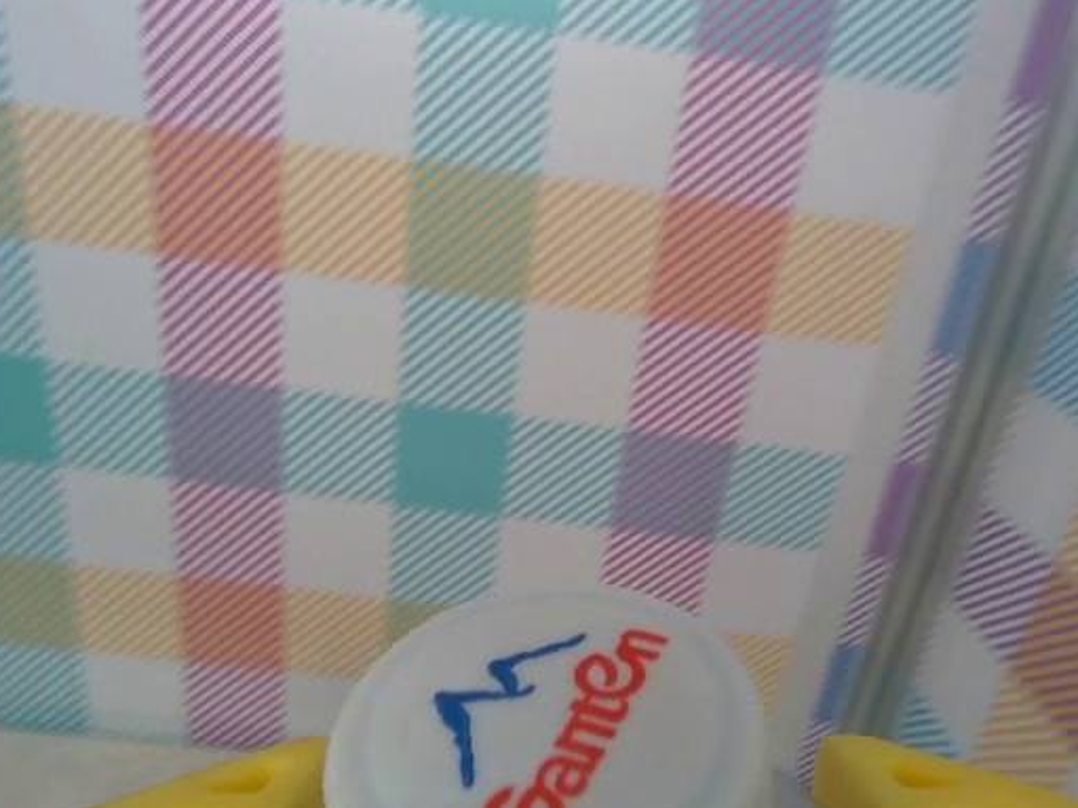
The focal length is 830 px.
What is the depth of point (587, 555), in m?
0.682
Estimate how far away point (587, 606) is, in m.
0.088
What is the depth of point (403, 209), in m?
0.568
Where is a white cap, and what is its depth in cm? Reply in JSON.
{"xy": [547, 783], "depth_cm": 7.0}
